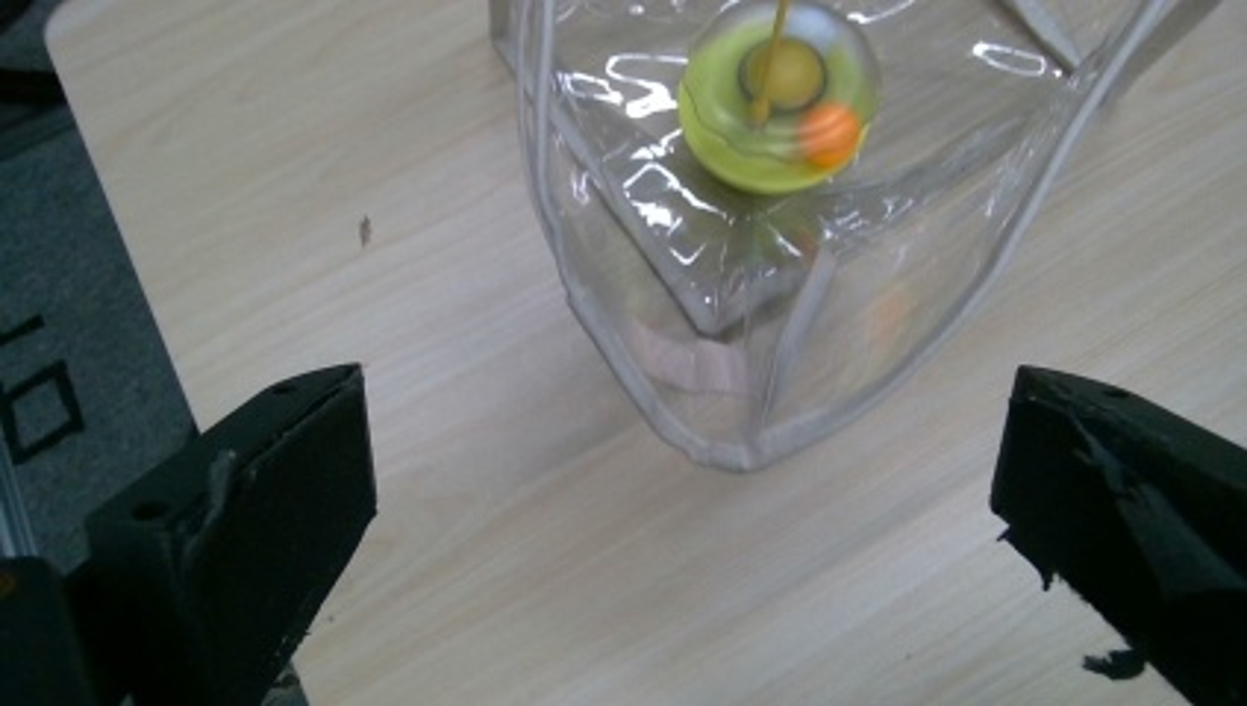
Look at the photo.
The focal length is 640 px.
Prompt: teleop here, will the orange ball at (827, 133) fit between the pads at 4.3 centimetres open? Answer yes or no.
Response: Yes.

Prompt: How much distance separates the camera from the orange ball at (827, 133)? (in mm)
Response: 270

